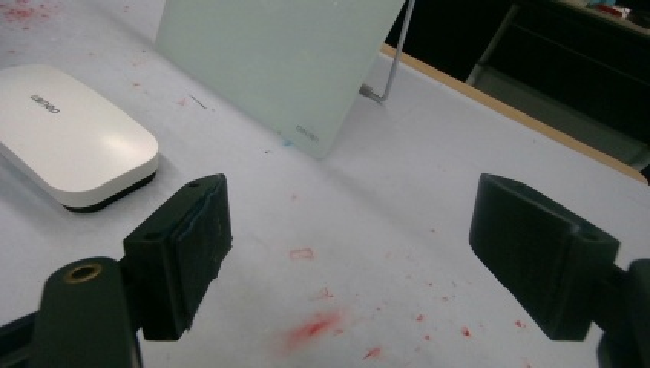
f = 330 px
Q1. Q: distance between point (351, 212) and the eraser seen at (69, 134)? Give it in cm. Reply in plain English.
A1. The segment joining point (351, 212) and the eraser seen at (69, 134) has a length of 17.8 centimetres.

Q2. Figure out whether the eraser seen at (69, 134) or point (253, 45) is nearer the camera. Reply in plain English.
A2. Of point (253, 45) and the eraser seen at (69, 134), the lower depth value goes to the eraser seen at (69, 134).

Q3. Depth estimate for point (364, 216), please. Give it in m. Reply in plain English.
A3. From where the picture was taken, point (364, 216) is about 0.235 metres away.

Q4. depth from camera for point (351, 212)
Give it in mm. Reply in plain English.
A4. Looking through the camera, point (351, 212) is about 235 millimetres away.

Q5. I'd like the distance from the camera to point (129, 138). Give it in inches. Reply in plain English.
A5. The estimated depth of point (129, 138) from the camera is 7.9 inches.

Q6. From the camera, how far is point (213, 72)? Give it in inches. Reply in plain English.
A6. Along the camera's viewing axis, point (213, 72) is 11.6 inches out.

